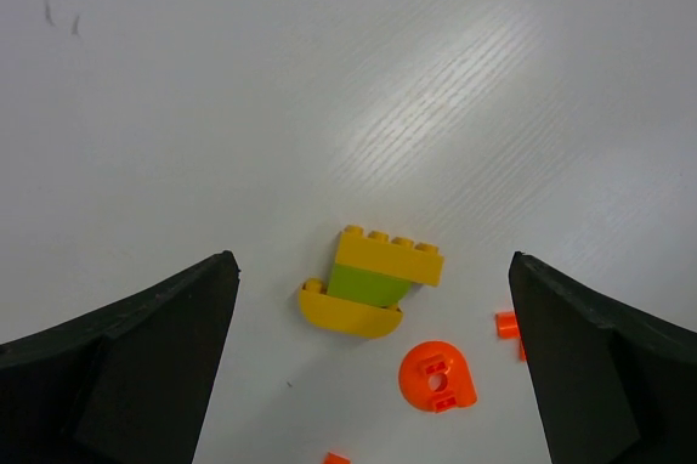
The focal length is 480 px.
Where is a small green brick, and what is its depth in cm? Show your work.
Location: (357, 284)
Endpoints: (329, 278), (402, 296)
Span in pixels = sqrt((402 - 329)**2 + (296 - 278)**2) = 75 px
Real span ~ 4.5 cm
Distance from the camera = focal length * real span / span in pixels = 480 * 4.5 / 75 = 28.8 cm
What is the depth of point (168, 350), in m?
0.105
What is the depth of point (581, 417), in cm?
9.6
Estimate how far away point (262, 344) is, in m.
0.302
